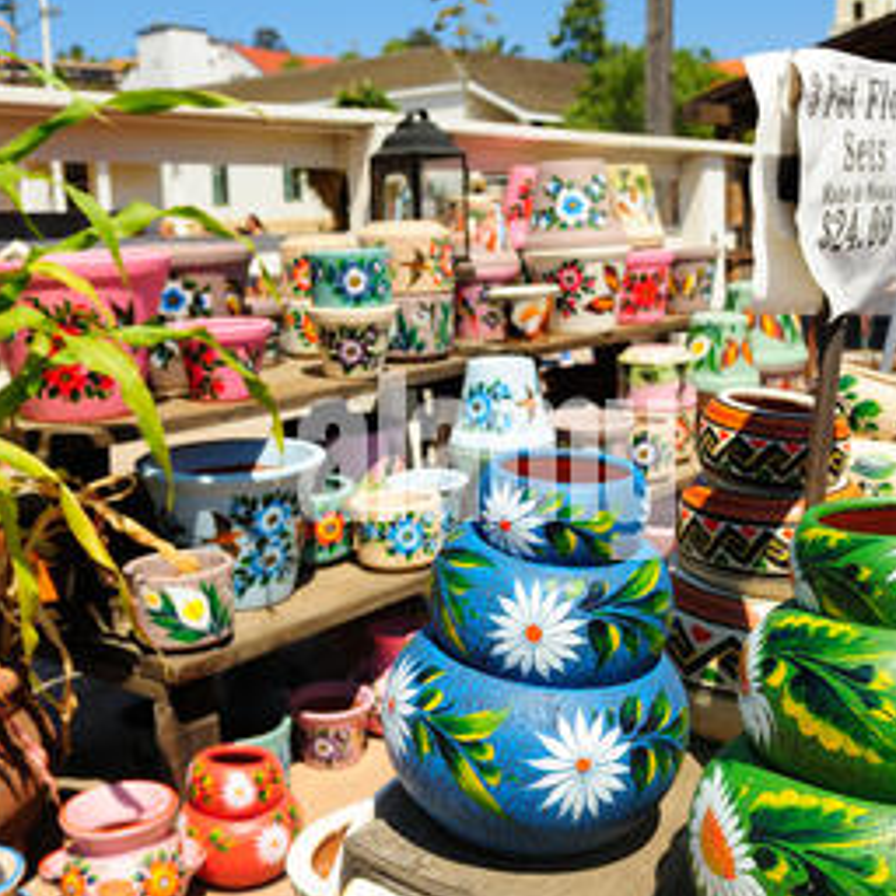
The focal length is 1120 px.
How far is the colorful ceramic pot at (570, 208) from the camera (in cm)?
332.0
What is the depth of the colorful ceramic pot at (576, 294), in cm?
341.6
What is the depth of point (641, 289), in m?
3.709
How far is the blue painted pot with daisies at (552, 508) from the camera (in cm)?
131.0
